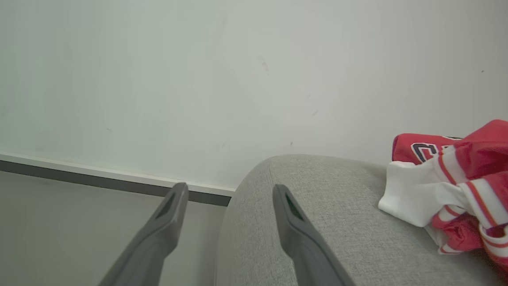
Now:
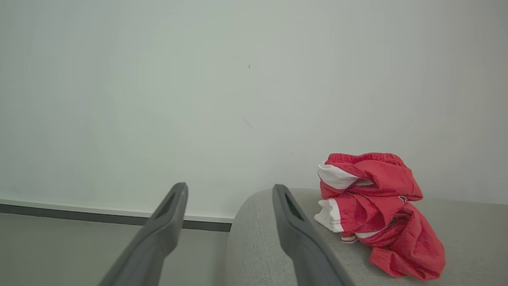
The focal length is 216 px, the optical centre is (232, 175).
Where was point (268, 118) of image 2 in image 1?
[295, 59]
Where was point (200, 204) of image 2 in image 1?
[188, 170]
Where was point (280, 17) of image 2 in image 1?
out of view
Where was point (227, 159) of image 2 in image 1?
[231, 113]
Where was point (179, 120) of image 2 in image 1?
[170, 46]
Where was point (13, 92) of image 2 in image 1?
out of view
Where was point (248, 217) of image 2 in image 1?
[265, 194]
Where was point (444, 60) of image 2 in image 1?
out of view
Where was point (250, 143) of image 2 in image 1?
[265, 93]
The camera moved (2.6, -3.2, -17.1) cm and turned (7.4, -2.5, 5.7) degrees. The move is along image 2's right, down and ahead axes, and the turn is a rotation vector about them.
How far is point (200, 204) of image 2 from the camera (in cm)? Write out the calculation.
Match in image 1: (188, 170)
Lens distortion: small
Without the rotation = (188, 170) rotated by (-7.4, 2.5, -5.7) degrees = (199, 202)
Disparity in y = 202 - 204 = -2 px, too small to triangulate
Depth by eye ≈ 79.3 cm
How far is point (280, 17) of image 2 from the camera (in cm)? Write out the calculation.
Match in image 1: out of view, so can't triangulate
Depth by eye ≈ 55.1 cm
